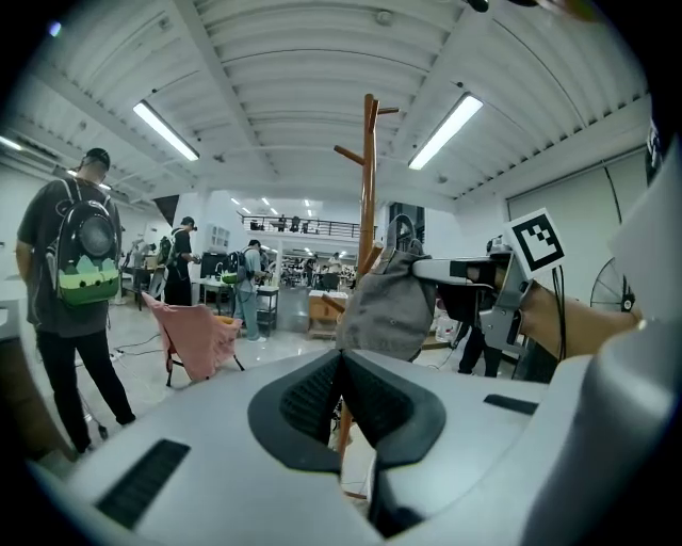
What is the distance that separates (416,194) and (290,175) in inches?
108.84

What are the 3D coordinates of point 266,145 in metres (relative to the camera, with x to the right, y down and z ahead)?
(-1.212, -2.075, 2.097)

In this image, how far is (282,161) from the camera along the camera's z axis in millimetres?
2550

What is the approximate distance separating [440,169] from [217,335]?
12.945 ft

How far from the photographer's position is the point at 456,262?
7.54 inches

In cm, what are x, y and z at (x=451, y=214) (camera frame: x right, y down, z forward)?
(274.4, -143.4, 344.2)

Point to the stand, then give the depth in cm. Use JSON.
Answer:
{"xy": [369, 176], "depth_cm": 37.2}

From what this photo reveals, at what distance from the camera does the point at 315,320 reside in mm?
3020

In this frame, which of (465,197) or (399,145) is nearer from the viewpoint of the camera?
(399,145)

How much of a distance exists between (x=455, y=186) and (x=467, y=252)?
57.22 inches

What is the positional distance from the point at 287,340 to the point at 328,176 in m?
3.31

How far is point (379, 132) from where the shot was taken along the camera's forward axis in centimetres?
180.6

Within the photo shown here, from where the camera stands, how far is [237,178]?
284.1cm

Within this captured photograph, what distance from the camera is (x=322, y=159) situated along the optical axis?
2.52 meters

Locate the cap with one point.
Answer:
[387, 312]

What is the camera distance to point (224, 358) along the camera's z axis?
1267 mm

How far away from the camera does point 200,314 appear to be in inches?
37.90

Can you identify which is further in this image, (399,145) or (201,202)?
(201,202)

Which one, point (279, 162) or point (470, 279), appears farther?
point (279, 162)
